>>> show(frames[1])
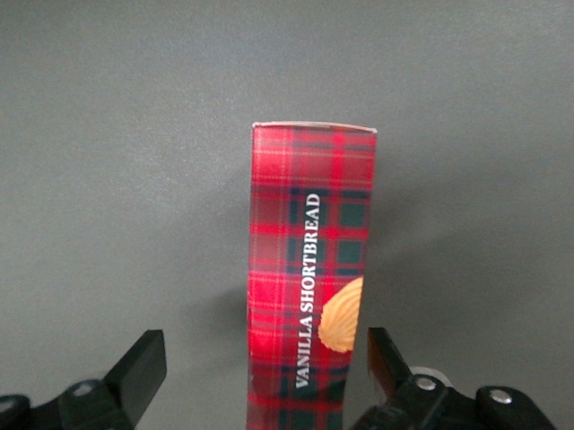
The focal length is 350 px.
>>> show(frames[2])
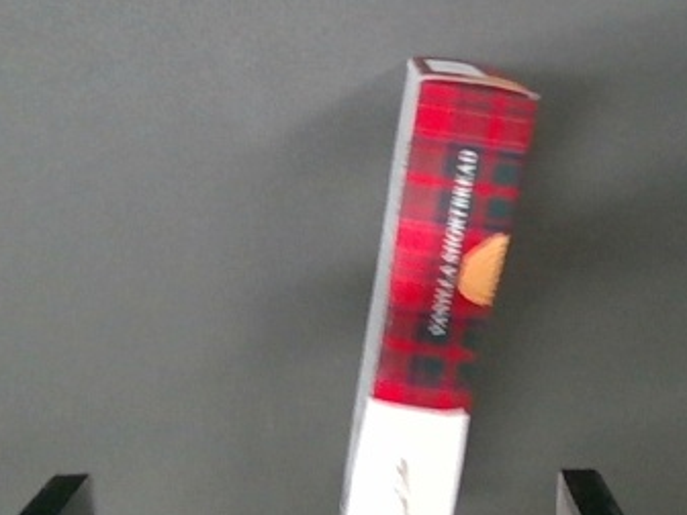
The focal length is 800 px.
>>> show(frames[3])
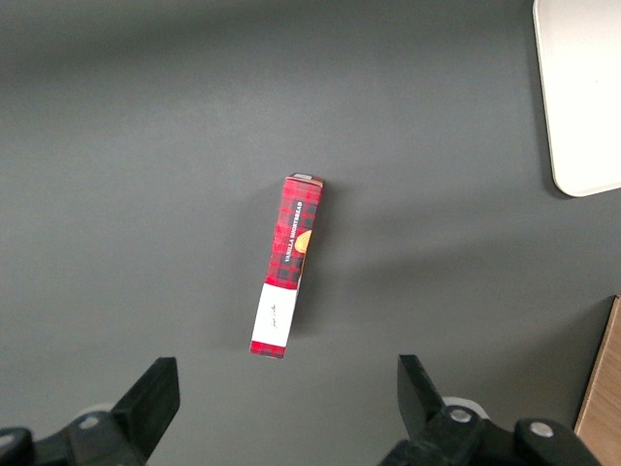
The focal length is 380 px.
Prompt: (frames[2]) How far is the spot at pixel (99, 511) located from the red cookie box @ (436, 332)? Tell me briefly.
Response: Around 24.6 cm, point to point.

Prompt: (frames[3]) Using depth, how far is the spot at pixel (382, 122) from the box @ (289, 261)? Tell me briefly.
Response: 21.6 cm

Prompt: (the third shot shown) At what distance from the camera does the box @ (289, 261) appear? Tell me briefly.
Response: Roughly 41.6 cm from the viewpoint.

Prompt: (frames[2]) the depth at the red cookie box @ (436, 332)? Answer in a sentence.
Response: The camera is 28.9 cm from the red cookie box @ (436, 332).

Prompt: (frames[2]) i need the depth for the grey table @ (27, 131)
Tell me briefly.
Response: Somewhere near 37.4 cm.

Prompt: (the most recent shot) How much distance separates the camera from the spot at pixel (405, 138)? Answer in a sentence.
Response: I'd say 48.2 cm.

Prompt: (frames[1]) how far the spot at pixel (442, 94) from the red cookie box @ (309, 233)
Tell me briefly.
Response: Roughly 14.7 cm in a straight line.

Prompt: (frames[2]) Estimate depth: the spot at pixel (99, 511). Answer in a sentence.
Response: I'd estimate 43.6 cm.

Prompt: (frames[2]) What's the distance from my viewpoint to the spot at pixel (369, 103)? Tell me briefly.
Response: 36.5 cm, roughly.

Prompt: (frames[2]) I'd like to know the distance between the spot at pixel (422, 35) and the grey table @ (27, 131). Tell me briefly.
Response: Best guess: 18.9 cm.

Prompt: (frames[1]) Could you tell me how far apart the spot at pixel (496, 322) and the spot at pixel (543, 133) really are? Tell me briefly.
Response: About 12.2 cm, straight-line.

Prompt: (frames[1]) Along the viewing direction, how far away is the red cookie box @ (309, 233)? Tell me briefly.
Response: Roughly 11.5 cm from the viewpoint.

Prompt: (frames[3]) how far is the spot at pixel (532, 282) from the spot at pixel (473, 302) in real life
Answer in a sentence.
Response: It comes to 8.5 cm.

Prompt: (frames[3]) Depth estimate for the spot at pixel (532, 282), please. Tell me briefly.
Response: Close to 51.8 cm.

